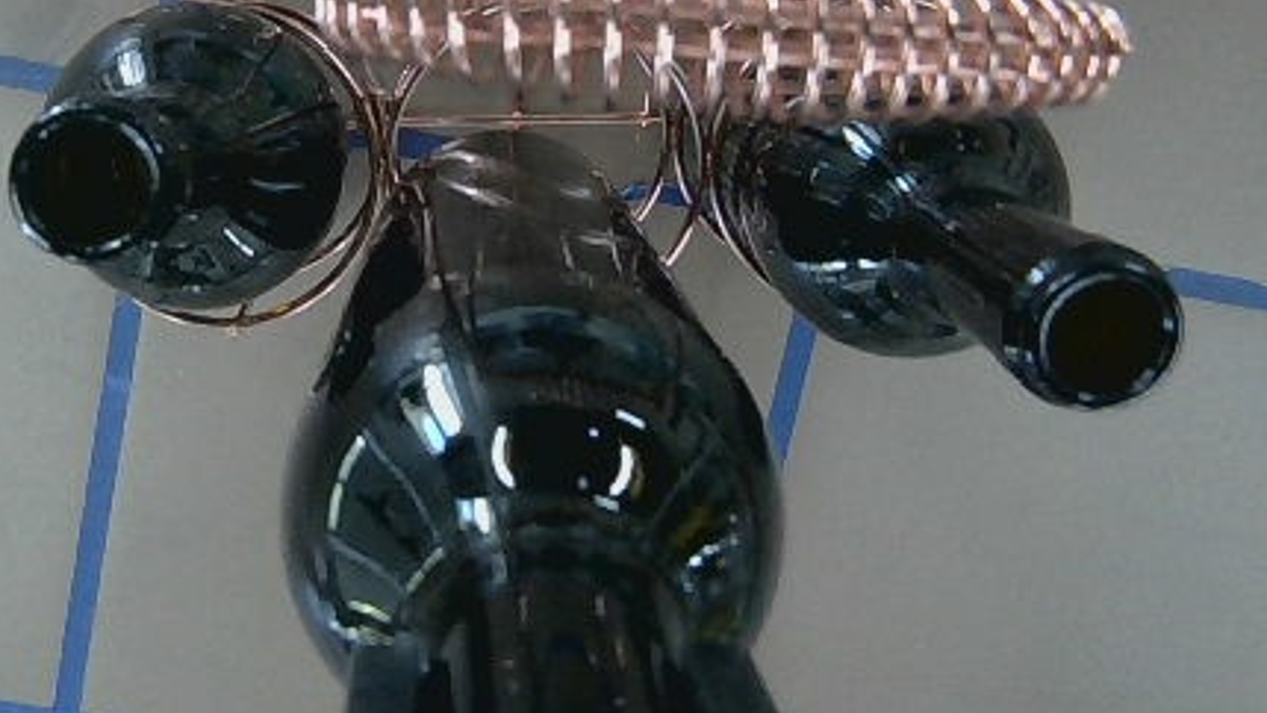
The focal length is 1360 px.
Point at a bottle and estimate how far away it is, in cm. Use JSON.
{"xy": [178, 166], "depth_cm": 22.3}
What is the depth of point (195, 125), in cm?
25.2
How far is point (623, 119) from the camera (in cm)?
46.0
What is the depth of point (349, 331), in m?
0.216
